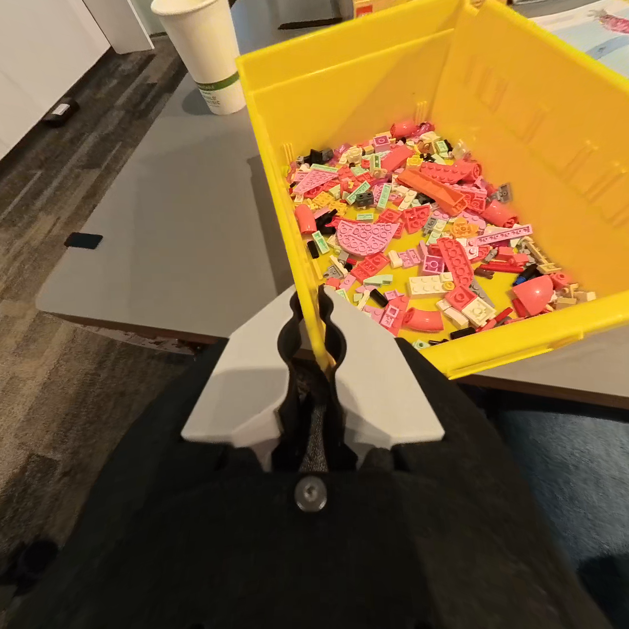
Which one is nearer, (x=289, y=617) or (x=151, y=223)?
(x=289, y=617)

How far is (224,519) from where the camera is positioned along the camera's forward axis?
47 millimetres

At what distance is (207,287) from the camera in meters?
0.257

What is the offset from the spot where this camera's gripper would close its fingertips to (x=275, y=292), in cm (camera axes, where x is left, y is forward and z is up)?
(3.6, 9.2, 0.5)

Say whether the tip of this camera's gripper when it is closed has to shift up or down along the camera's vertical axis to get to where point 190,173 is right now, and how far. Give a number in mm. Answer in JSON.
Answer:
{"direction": "up", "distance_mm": 165}

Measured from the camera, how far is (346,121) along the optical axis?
0.943 feet

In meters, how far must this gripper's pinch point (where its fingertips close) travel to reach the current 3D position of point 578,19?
0.555

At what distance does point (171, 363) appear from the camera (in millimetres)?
1019

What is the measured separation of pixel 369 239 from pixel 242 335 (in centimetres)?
17.8

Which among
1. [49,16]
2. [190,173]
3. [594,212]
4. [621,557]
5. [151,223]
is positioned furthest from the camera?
[49,16]

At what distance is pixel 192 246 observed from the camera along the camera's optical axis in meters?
0.283

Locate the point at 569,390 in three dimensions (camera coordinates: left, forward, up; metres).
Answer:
(-0.177, 0.183, -0.053)

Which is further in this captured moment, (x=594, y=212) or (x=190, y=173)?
(x=190, y=173)

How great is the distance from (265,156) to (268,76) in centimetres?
13.5

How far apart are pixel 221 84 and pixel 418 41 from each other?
0.248 meters

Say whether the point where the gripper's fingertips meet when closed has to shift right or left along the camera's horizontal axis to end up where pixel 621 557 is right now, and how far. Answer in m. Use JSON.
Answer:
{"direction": "right", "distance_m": 0.245}

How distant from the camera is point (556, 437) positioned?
0.256m

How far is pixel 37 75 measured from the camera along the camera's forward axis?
1.940m

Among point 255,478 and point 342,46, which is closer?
point 255,478

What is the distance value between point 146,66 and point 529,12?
9.985ft

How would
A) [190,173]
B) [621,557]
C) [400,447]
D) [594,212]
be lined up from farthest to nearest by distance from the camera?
[190,173]
[621,557]
[594,212]
[400,447]

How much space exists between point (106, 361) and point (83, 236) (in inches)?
38.75

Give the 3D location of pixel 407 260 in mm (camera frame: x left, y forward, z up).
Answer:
(-82, 232, 47)

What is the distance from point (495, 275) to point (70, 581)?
0.267 meters

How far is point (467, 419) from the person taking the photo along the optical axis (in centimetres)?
6.8

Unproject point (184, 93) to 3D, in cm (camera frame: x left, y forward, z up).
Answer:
(21.0, 42.7, 35.7)

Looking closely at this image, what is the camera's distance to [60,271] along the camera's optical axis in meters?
0.296
